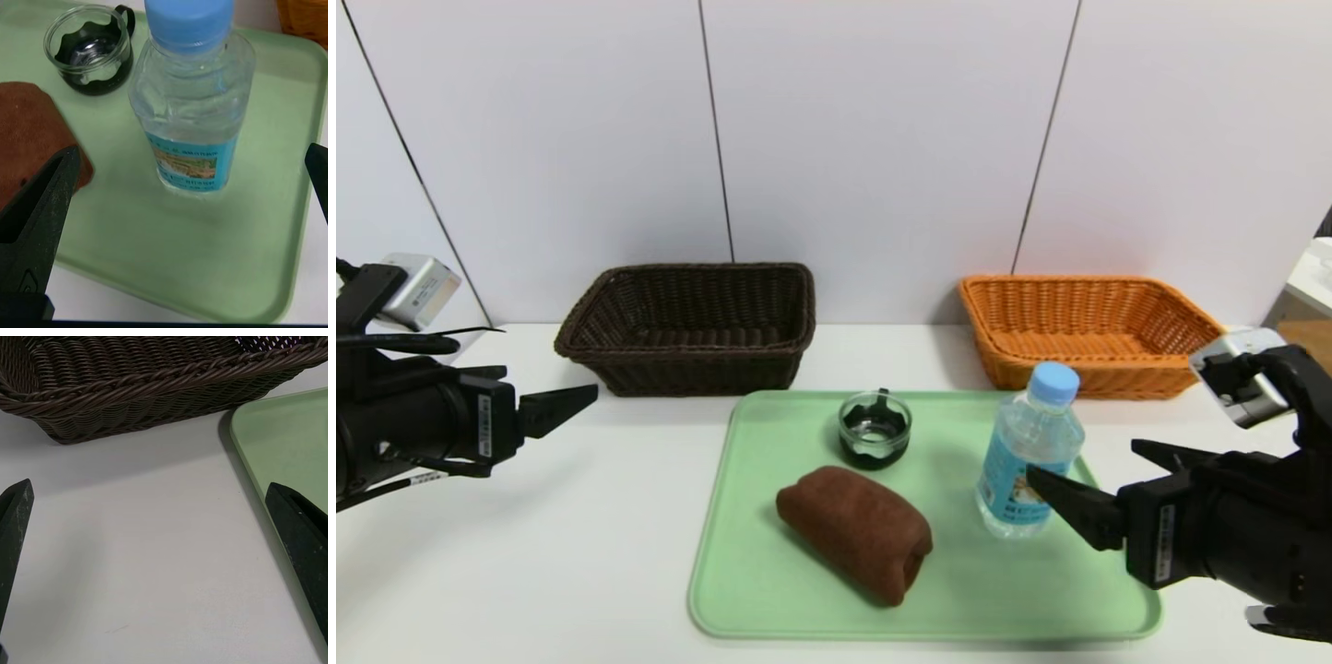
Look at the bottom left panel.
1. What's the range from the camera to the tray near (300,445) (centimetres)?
32.9 cm
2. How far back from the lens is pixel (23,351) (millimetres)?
294 mm
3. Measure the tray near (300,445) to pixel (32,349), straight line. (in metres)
0.295 m
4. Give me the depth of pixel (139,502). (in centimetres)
28.3 cm
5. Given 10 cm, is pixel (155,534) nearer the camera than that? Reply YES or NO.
NO
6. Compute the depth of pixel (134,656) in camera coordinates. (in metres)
0.229 m
